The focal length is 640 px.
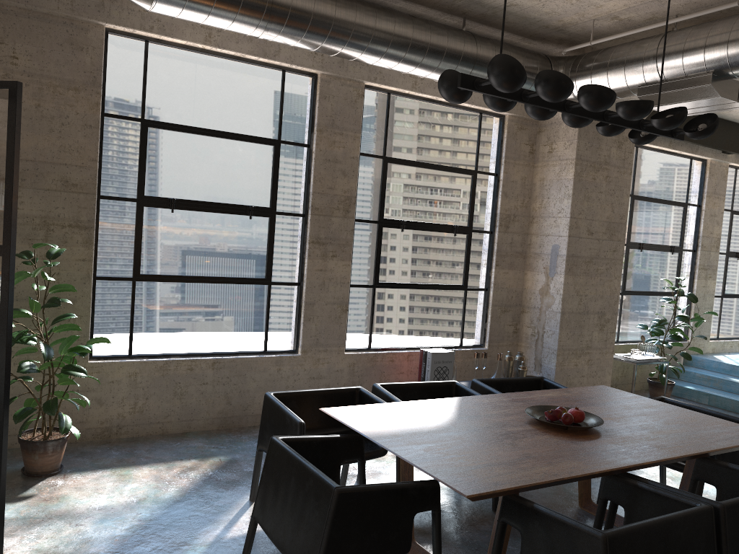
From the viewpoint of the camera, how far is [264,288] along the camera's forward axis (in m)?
5.66

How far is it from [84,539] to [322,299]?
2947mm

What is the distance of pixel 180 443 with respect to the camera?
16.6ft

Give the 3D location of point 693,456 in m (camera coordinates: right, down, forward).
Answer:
(1.66, 0.92, 3.28)

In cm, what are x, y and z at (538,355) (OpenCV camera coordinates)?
(183, 86, 696)

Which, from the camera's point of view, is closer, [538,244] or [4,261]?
[4,261]

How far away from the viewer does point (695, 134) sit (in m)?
3.78

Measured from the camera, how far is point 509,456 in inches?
119

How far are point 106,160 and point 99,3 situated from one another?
1.12m

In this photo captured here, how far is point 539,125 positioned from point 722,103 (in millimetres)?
2087

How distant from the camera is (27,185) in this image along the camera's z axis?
15.0 feet

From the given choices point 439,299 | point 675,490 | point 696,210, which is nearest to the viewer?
point 675,490

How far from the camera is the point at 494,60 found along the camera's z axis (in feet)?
9.71

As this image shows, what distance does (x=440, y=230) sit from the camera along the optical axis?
6590 mm

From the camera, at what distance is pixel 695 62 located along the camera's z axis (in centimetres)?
501

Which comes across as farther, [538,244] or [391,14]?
[538,244]

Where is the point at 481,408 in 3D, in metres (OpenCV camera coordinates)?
(0.68, 0.80, 3.87)

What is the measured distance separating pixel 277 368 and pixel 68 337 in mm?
1892

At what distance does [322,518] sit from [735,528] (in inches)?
68.5

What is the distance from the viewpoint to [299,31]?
4828 mm

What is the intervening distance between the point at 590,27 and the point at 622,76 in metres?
0.61

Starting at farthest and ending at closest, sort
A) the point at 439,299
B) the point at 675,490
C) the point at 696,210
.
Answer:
the point at 696,210 > the point at 439,299 > the point at 675,490
